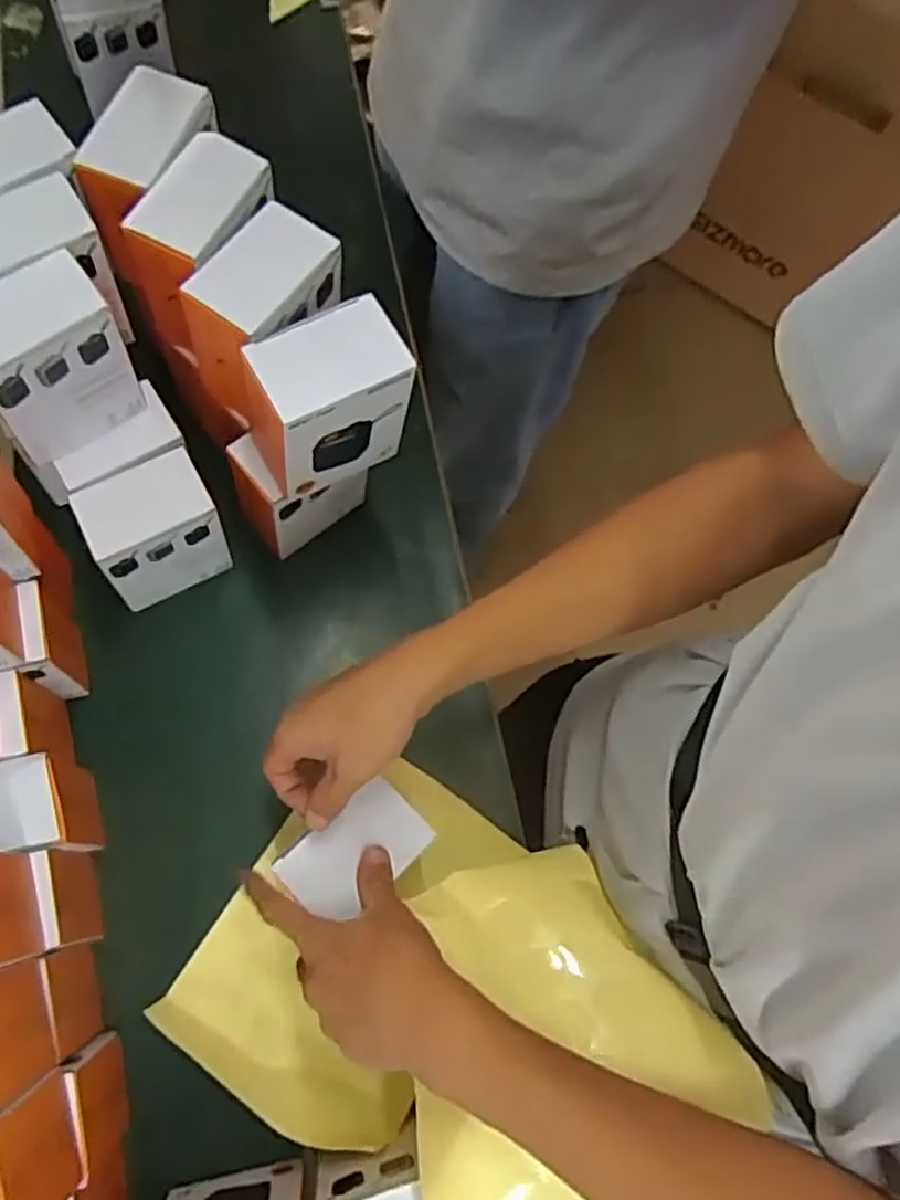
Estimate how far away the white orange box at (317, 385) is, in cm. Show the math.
Opposite edges: (250, 433), (414, 361)
Physical span ≈ 12.9 cm
Span in pixels = √((414 − 250)² + (433 − 361)²) = 179 px
Focal length ≈ 750 px
Distance = focal length × physical span ÷ span in pixels = 750 × 12.9 ÷ 179 = 54.1 cm
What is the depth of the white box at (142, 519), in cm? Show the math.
Opposite edges: (125, 469), (181, 593)
Physical span ≈ 11.3 cm
Span in pixels = √((181 − 125)² + (593 − 469)²) = 136 px
Distance = focal length × physical span ÷ span in pixels = 750 × 11.3 ÷ 136 = 62.3 cm
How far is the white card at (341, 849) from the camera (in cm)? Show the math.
Opposite edges: (297, 903), (409, 804)
Physical span ≈ 10.0 cm
Span in pixels = √((409 − 297)² + (903 − 804)²) = 149 px
Distance = focal length × physical span ÷ span in pixels = 750 × 10.0 ÷ 149 = 50.3 cm
